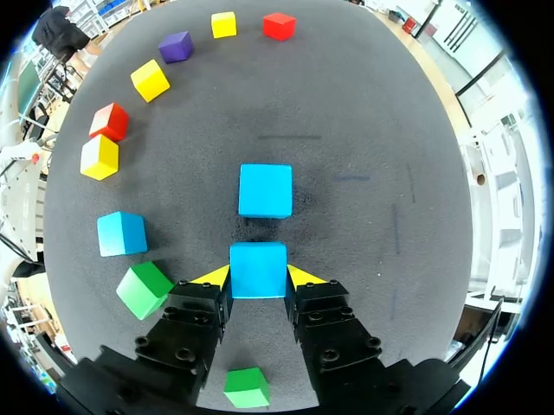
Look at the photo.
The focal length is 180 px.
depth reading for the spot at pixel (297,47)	6 in.
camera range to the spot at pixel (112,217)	4 in.
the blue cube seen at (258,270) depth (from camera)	4 in.
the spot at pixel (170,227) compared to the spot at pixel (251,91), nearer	The spot at pixel (170,227).
